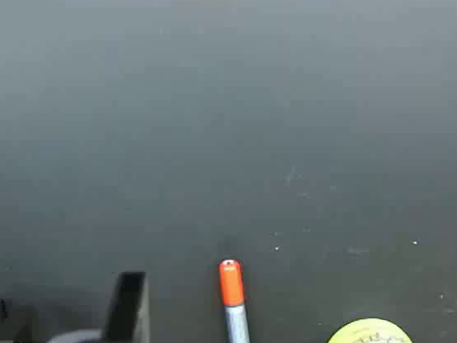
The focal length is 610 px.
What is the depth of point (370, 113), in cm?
49.6
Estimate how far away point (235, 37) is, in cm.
47.5
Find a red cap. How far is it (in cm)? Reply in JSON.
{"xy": [232, 292], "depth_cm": 52.5}
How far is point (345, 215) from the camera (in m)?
0.522
